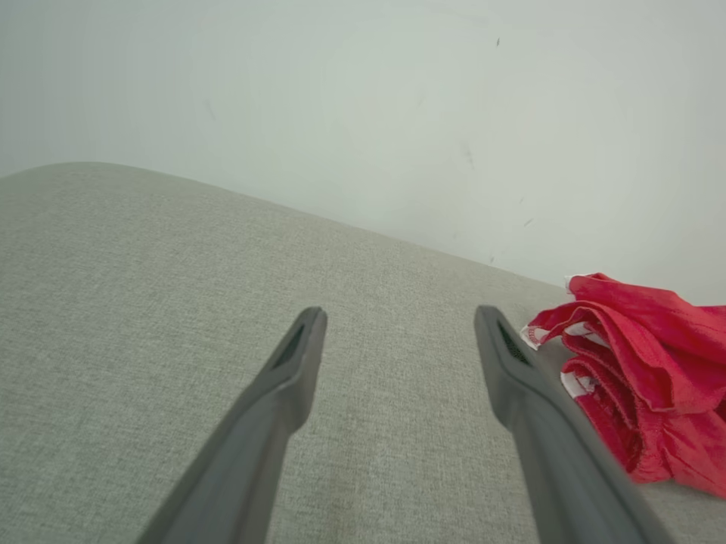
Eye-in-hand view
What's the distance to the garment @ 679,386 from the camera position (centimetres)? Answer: 18.9 centimetres.
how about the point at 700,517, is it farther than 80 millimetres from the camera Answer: Yes.
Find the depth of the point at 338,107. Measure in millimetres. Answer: 544 millimetres.
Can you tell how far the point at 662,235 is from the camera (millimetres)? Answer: 608 millimetres.
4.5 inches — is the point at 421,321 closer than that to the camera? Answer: No.
